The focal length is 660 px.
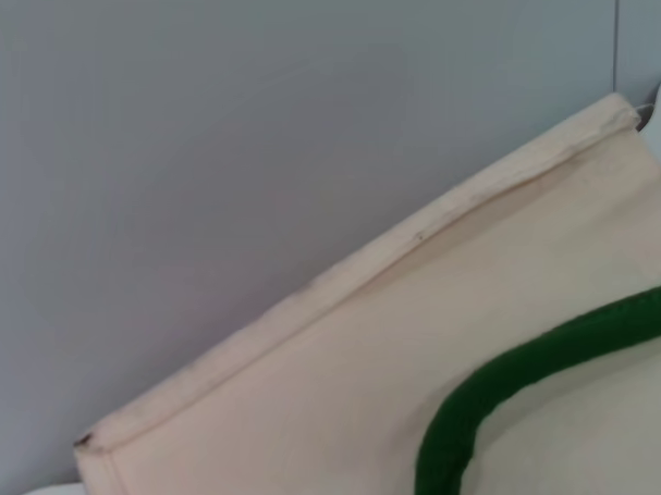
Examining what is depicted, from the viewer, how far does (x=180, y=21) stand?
225 millimetres

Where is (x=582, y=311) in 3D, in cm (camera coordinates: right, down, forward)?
(8.9, 2.3, 23.7)

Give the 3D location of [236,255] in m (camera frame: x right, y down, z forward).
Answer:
(-0.041, 0.003, 0.292)

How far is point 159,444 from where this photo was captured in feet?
0.75

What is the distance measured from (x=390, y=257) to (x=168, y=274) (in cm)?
9.9

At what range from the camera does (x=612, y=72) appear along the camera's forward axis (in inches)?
14.41

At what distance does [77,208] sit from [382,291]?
11.4cm

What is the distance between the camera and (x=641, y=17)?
0.35m

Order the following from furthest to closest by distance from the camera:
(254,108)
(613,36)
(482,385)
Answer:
1. (613,36)
2. (254,108)
3. (482,385)

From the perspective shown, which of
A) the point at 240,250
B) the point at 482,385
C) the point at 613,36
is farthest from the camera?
the point at 613,36

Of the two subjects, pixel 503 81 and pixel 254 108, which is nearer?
pixel 254 108

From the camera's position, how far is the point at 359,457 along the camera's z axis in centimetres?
22.2

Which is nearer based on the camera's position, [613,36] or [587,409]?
[587,409]

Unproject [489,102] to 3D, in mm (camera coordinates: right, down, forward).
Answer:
(78, -71, 326)

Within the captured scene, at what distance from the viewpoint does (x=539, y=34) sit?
32.0 centimetres

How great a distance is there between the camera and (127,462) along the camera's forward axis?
226 mm

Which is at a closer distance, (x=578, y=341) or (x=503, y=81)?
(x=578, y=341)

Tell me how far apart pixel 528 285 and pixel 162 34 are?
155 millimetres

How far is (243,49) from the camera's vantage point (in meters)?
0.24

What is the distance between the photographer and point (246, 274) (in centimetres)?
30.1

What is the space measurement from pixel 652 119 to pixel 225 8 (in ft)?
0.82

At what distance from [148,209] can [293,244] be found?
74mm
